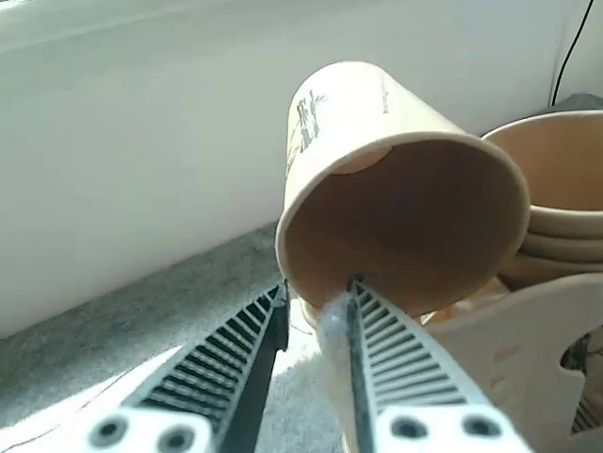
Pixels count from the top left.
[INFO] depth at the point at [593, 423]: 20 cm
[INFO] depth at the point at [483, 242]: 15 cm
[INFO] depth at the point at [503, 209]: 14 cm
